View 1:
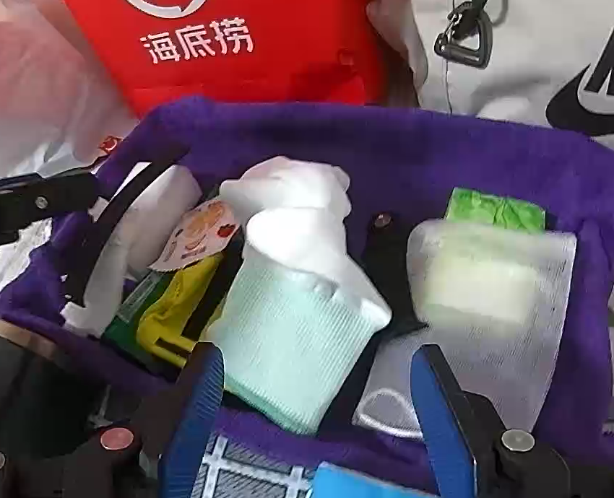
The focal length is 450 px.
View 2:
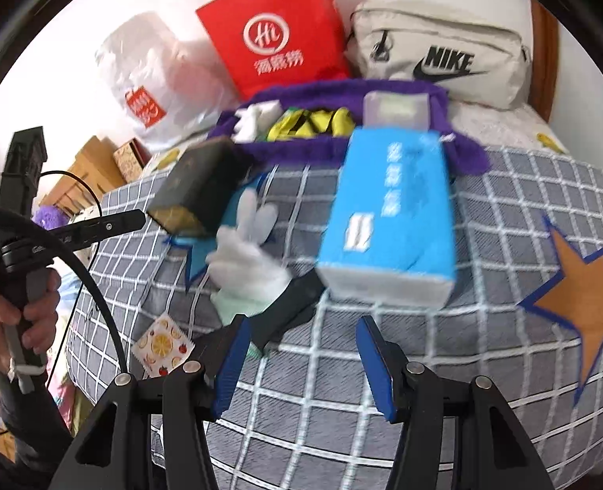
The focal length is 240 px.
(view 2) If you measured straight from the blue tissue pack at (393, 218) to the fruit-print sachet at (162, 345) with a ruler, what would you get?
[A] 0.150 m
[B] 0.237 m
B
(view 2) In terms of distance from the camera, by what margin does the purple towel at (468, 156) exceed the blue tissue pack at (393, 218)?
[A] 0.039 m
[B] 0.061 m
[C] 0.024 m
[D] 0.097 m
B
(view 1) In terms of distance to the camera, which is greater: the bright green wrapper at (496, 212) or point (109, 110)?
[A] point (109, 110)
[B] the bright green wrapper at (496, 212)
A
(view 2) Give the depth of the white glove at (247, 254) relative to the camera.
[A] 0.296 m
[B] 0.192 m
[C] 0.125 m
B
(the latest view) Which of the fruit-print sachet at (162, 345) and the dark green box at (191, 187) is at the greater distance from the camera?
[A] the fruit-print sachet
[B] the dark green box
B
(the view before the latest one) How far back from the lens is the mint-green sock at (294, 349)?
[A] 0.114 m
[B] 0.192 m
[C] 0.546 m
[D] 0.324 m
B
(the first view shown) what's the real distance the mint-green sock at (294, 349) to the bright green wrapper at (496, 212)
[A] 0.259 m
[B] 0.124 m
B
